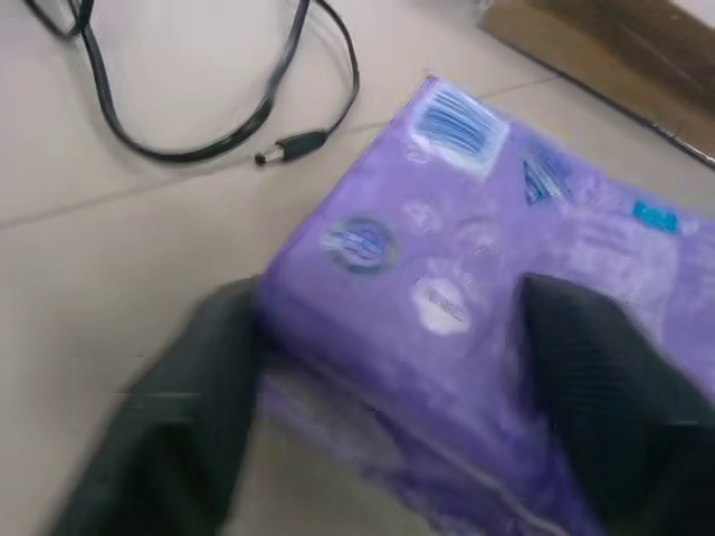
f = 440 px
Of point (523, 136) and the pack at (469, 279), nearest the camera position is the pack at (469, 279).
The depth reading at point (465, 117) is 122 mm.
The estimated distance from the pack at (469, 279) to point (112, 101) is 140 mm.
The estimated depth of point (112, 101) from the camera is 154 mm.
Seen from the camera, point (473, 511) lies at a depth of 84 mm.
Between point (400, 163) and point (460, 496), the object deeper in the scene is point (400, 163).
